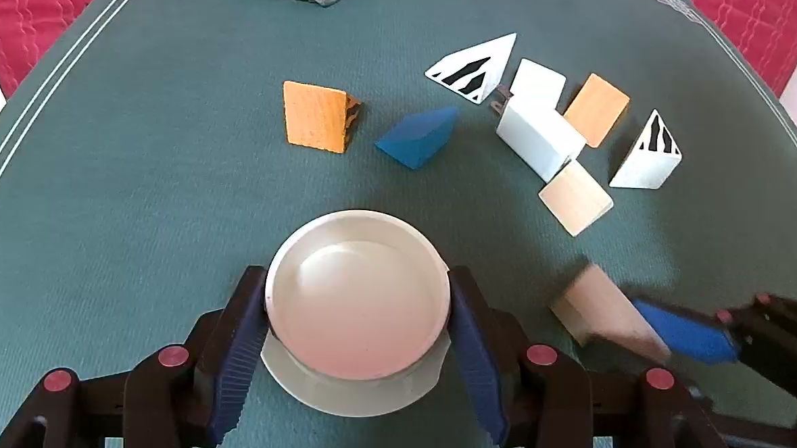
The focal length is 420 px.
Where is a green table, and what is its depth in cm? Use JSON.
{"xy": [88, 232], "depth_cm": 16.8}
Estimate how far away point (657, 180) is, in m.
0.201
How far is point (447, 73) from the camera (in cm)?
24.7
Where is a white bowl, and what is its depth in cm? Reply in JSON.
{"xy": [359, 320], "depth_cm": 10.8}
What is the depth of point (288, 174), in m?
0.201
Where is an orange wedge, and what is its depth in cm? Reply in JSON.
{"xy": [315, 116], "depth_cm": 19.3}
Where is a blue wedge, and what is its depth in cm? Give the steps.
Location: (420, 136)
Edges: (393, 160), (449, 106)
Size in the image = sqrt((449 - 393)^2 + (160 - 106)^2) = 78 px
True size ≈ 3.8 cm
Depth = focal length * true size / size in the image = 420 * 3.8 / 78 = 20.5 cm
